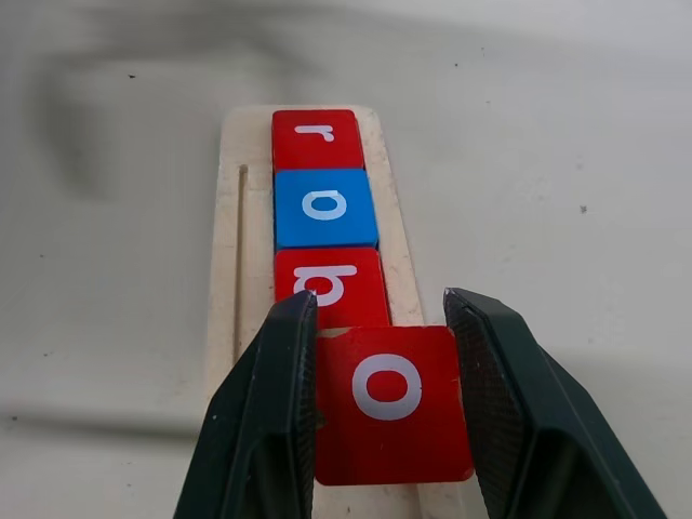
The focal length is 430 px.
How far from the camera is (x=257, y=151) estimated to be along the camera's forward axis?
152 mm

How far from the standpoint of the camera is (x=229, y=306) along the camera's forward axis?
12.1cm

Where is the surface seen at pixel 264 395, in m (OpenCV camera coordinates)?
(-0.011, 0.020, 0.064)

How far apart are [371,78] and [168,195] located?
3.83 inches

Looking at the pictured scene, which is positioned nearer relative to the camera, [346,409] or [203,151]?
[346,409]

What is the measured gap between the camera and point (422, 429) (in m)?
0.085

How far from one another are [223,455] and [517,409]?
42 millimetres

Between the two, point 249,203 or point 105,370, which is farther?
point 249,203

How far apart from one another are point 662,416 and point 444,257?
7.2cm

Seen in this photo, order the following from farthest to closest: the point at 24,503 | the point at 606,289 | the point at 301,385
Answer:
the point at 606,289 > the point at 24,503 > the point at 301,385

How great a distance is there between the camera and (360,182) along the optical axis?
137mm

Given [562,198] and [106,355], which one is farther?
[562,198]

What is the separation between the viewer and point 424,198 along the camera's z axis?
0.147 meters

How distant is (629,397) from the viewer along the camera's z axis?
0.115 metres

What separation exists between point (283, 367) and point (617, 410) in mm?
97

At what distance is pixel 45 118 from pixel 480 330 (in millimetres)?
169

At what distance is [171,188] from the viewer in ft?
0.474

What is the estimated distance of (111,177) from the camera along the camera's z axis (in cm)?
14.6

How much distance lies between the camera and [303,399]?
66 mm

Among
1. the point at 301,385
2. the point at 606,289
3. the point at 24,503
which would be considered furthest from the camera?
the point at 606,289

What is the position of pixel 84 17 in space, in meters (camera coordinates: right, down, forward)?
(-0.115, -0.108, 0.189)

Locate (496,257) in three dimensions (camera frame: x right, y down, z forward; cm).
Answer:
(5.0, 0.0, 13.7)

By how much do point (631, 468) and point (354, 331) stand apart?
2.06 inches
